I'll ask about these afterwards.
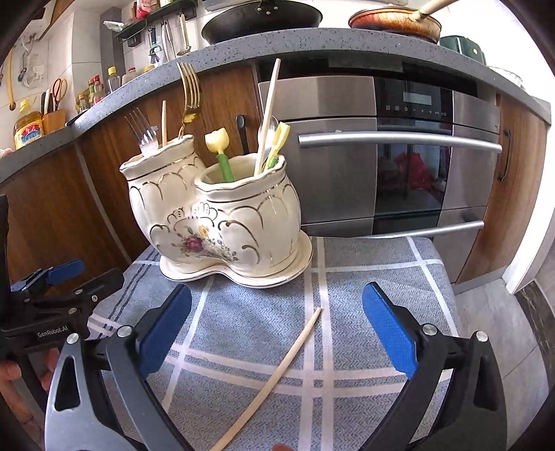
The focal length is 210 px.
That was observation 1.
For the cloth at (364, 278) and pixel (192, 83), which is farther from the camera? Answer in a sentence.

Measured from the camera, the farther of the cloth at (364, 278) and pixel (192, 83) is the cloth at (364, 278).

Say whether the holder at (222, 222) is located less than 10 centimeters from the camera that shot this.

No.

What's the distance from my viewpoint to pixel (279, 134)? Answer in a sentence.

Pixel (279, 134) appears at a camera distance of 17 centimeters.

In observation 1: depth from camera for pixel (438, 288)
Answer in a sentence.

From the lens, pixel (438, 288) is about 16 centimeters away.

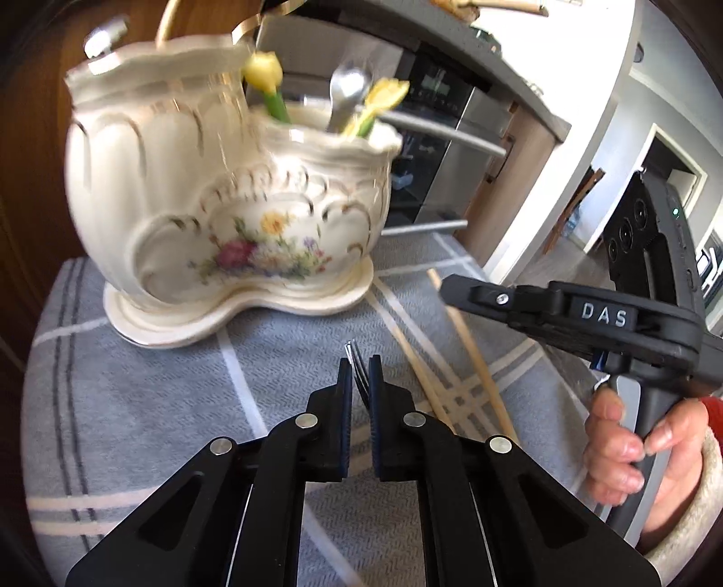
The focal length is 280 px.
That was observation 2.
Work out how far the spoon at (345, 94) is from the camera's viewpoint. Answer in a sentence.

Measured from the camera, the spoon at (345, 94) is 14 centimeters away.

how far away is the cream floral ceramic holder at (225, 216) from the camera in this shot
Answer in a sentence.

The scene depth at the cream floral ceramic holder at (225, 216) is 10 centimeters.

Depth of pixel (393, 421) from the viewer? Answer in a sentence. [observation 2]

Seen from the camera, pixel (393, 421) lies at a depth of 8 centimeters.

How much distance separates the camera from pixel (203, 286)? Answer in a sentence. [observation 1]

From where the picture was taken, pixel (203, 286) is about 23 centimeters away.

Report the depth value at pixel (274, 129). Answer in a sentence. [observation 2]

Relative to the camera, pixel (274, 129) sits at a depth of 9 centimeters.

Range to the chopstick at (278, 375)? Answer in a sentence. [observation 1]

From where the picture was taken, the chopstick at (278, 375) is about 14 centimeters away.

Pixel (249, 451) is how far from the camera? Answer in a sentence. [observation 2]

Relative to the camera, pixel (249, 451) sits at a depth of 7 centimeters.

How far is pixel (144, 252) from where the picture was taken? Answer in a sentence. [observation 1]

As far as I can tell, pixel (144, 252) is 31 centimeters from the camera.

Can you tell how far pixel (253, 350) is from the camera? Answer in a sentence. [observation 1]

From where the picture was taken, pixel (253, 350) is about 16 centimeters away.

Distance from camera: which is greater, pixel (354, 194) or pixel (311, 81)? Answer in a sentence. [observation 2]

For pixel (354, 194) versus pixel (311, 81), the deeper object is pixel (311, 81).

